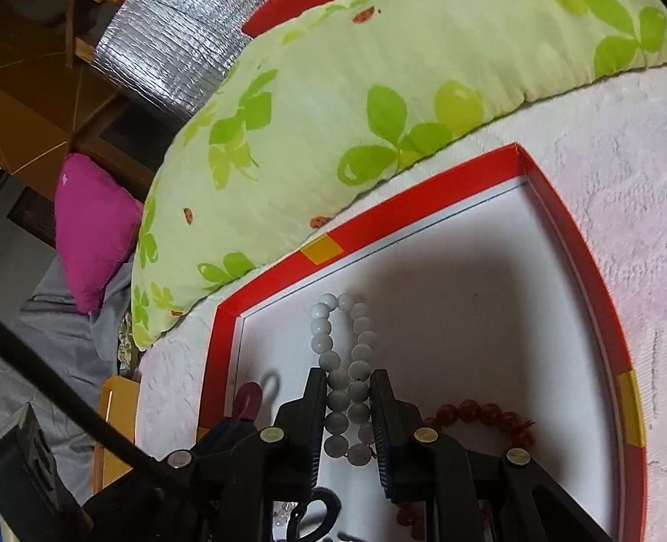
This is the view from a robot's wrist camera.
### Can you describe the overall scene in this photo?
A black two-fingered gripper reaches over a shallow box with a white inside and a red rim, where there are strings of beads. The box rests on a pale, soft cloth, with a light green leaf-patterned pillow beside it. A bright pink cushion and a shiny silver object can be seen further back.

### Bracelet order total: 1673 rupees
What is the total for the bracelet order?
The bracelet order total is 1673 rupees.

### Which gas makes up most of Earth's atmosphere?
Nitrogen

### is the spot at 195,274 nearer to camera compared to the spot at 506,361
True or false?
False.

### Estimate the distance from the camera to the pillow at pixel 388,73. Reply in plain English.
It's about 6.7 in away.

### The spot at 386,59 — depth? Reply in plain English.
It's about 6.5 in away.

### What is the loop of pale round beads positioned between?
The loop of pale beads is between the two black fingers of the gripper.

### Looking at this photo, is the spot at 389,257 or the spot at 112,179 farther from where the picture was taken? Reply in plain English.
The spot at 112,179 sits farther back.

